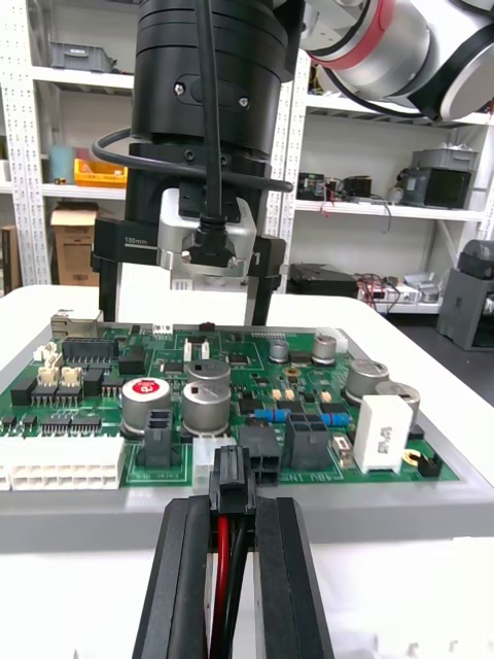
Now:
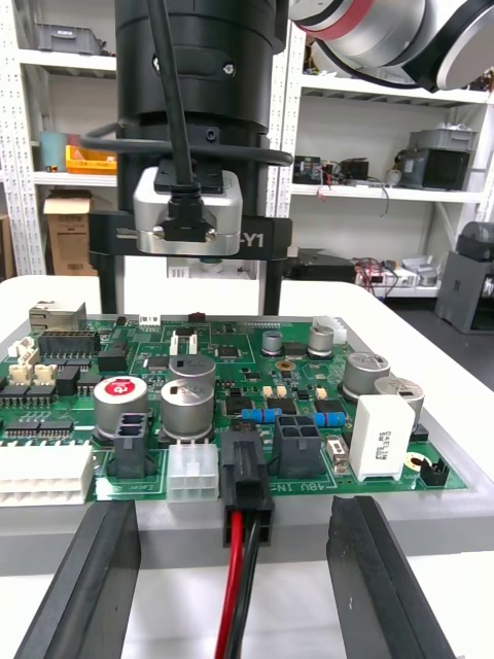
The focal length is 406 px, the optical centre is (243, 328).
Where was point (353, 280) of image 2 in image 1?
[355, 295]
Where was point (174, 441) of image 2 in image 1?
[196, 435]
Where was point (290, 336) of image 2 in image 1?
[295, 345]
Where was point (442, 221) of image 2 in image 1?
[443, 239]
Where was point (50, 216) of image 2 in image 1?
[57, 227]
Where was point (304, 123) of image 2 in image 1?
[308, 141]
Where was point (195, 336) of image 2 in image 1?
[206, 343]
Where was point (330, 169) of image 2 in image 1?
[334, 186]
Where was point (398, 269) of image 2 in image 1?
[400, 285]
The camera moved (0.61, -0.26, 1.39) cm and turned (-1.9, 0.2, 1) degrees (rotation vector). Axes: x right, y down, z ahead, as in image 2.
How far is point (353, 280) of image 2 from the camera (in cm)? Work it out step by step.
Same point in image 1: (355, 295)
Lens distortion: small
Without the rotation = (355, 295) rotated by (1.9, -0.2, -1) degrees = (353, 279)
Disparity in y = 279 − 280 = -1 px, too small to triangulate
Estimated depth ≈ 277.4 cm
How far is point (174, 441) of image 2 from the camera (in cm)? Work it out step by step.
Same point in image 1: (196, 435)
Lens distortion: small
Without the rotation = (196, 435) rotated by (1.9, -0.2, -1) degrees = (197, 422)
Disparity in x = 197 − 174 = 23 px
Pixels from centre = 197 − 243 = -46 px
Depth = (focal length × move right − pixels from centre × move ahead) ÷ disparity = (406 × 0.61 − (-46) × 1.39) ÷ 23 = (247.66 − (-63.94)) ÷ 23 = 311.6 ÷ 23 = 13.5 cm
